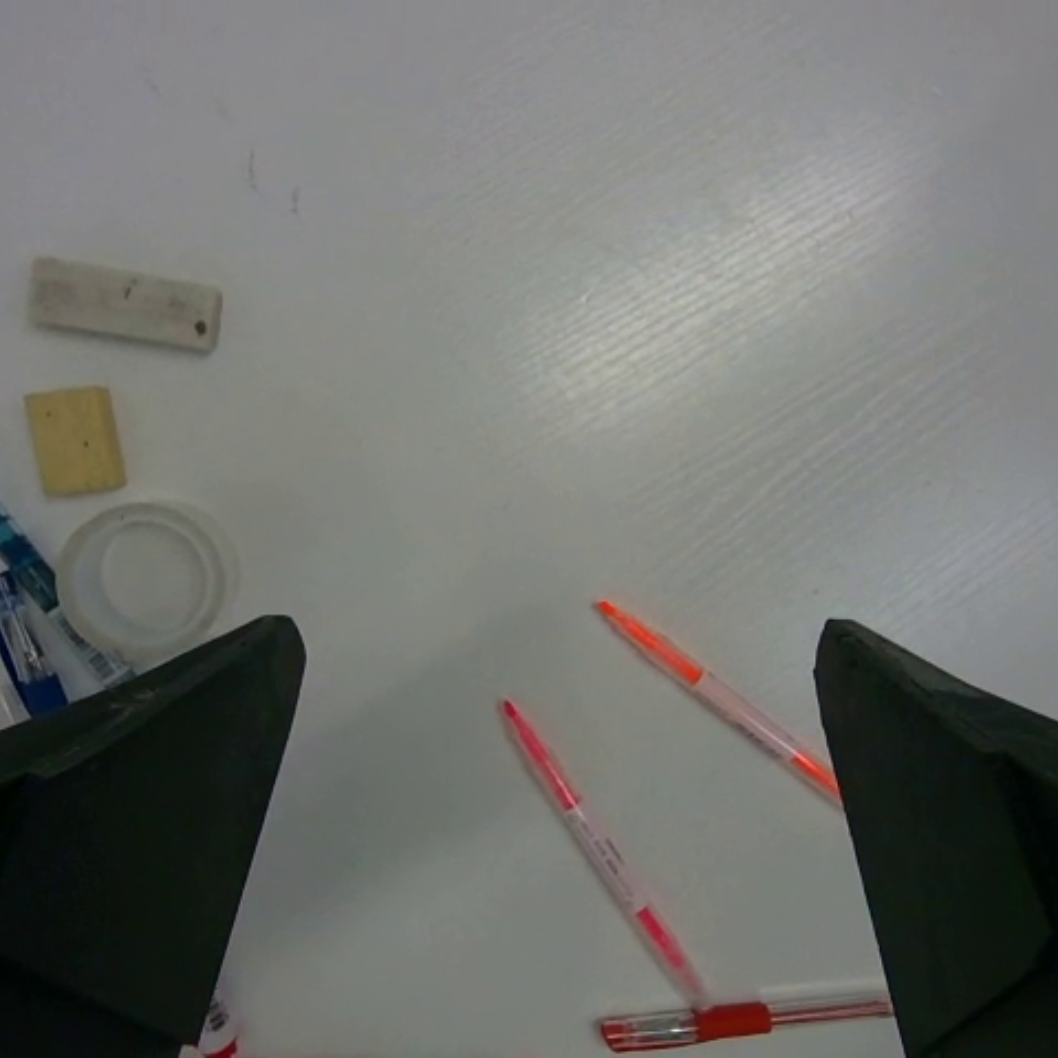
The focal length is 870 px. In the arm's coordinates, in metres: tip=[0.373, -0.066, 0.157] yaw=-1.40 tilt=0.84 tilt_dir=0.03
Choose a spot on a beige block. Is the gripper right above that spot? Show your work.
Beige block: at (69, 419)
Spot straight below the gripper: (506, 562)
Gap right in the picture ≈ -0.137 m
Gap up in the picture ≈ 0.048 m
Picture right, in the arm's axes = (cos(yaw), sin(yaw)) = (cos(-1.40), sin(-1.40)) = (0.170, -0.985)
Picture up, in the arm's axes = (-sin(yaw), cos(yaw)) = (0.985, 0.170)
Move = gap right × picture right + gap up × picture up = -0.137 × (0.170, -0.985) + 0.048 × (0.985, 0.170) = (0.024, 0.143) m
New position = tip + move = (0.373, -0.066) + (0.024, 0.143) = (0.397, 0.077) m
Distance to move = √(0.024² + 0.143²) = 0.145 m
Lined up (within 0.02 m)? 0.145 ≥ 0.02, so no
